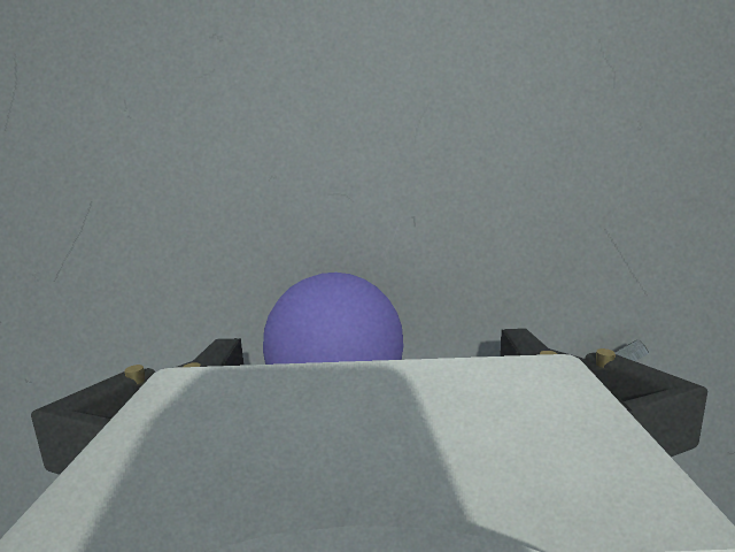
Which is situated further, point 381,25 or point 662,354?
point 662,354

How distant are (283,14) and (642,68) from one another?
0.357 feet

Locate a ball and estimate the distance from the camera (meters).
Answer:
(332, 322), 0.131 meters

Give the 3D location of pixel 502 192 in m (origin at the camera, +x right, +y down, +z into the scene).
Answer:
(0.044, -0.027, 0.156)

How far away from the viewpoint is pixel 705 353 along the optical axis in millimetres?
168

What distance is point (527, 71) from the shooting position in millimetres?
145

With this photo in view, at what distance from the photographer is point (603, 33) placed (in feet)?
0.462

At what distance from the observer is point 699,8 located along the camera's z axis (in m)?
0.137

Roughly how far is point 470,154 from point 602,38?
0.050m

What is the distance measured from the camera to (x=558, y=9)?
0.140 meters

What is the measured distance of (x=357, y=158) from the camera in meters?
0.156

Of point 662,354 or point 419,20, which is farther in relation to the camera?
point 662,354

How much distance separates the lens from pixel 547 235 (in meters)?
0.159

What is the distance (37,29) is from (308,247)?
10.5 cm

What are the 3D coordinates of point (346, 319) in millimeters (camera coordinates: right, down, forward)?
(-6, 12, 132)

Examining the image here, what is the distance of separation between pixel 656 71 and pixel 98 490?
170mm

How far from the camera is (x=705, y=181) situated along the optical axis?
0.496ft
